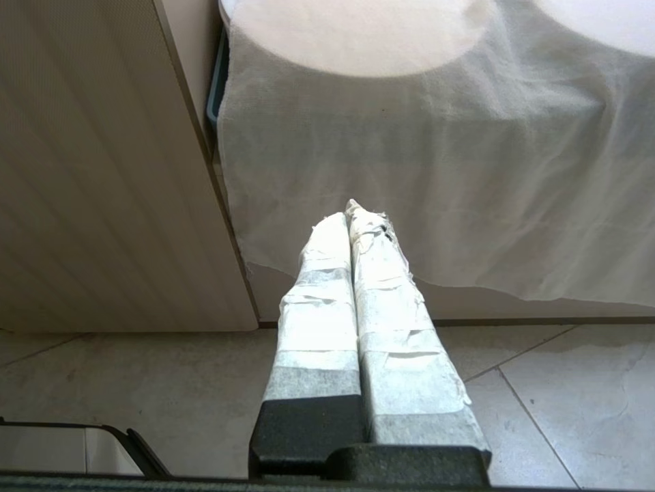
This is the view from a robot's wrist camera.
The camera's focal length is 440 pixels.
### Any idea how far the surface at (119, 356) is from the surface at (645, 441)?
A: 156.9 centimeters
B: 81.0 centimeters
B

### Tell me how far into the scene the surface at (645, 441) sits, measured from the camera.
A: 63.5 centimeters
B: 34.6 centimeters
A

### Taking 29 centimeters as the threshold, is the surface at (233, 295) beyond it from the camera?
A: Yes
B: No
A

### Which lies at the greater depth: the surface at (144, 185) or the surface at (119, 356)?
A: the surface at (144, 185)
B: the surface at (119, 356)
B

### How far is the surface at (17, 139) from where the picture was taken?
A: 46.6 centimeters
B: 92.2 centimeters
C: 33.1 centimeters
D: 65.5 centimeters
C

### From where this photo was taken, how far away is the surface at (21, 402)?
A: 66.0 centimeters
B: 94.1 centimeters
A

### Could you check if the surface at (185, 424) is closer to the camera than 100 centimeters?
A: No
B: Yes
B

